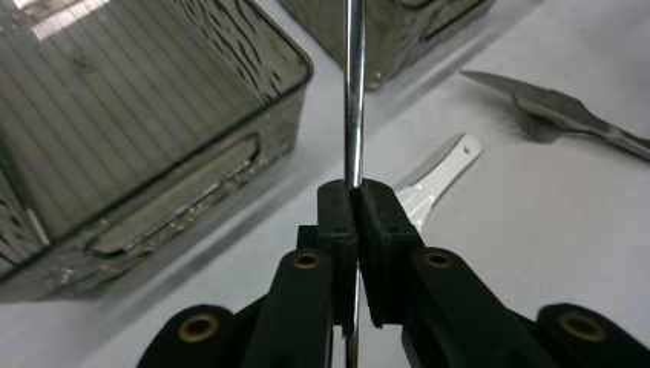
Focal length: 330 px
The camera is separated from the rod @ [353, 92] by 8.8 cm.
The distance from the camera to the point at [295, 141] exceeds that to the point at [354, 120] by 11.6 cm.
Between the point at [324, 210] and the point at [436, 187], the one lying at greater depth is the point at [436, 187].
